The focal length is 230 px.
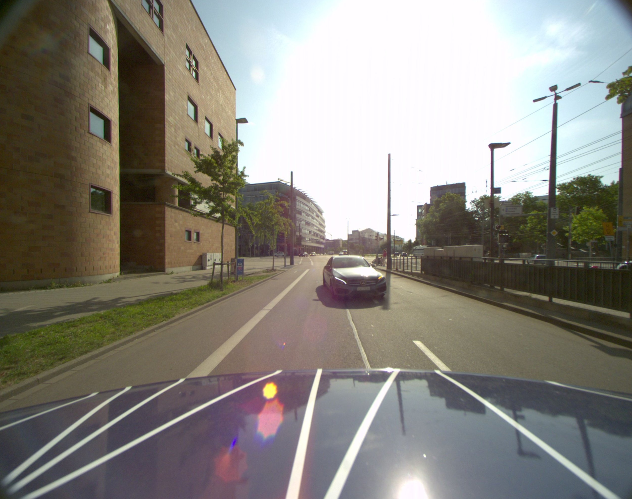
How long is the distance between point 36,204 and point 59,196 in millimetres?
698

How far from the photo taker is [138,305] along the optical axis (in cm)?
704

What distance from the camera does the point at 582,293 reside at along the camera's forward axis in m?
4.44

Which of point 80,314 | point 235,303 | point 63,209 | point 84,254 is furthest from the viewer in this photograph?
point 84,254

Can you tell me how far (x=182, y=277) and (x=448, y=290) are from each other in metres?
14.2

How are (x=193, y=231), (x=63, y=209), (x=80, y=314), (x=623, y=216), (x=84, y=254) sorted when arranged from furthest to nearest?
(x=623, y=216), (x=193, y=231), (x=84, y=254), (x=63, y=209), (x=80, y=314)

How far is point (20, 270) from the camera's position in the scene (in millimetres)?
8106

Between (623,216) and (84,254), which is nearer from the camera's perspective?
(84,254)

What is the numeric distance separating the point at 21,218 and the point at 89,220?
1.81 m

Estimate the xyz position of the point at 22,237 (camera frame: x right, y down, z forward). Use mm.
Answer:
(-10154, -394, 8174)

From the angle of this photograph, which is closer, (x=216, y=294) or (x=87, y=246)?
(x=216, y=294)

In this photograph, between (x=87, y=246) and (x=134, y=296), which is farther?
(x=87, y=246)

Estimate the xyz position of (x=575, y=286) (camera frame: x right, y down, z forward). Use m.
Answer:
(5.38, 0.76, 4.59)

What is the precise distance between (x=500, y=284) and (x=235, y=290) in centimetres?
955

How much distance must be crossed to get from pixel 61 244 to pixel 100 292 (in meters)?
2.31

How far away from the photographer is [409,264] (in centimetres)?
1398

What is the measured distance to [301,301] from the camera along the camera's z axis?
7907 millimetres

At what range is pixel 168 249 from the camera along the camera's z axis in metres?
14.8

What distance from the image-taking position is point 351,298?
27.2ft

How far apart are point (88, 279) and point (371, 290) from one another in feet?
38.1

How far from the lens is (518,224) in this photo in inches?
2651

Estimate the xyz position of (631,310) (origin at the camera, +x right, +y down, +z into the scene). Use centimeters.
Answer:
(525, 101, 366)

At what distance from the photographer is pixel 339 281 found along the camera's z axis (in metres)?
8.01
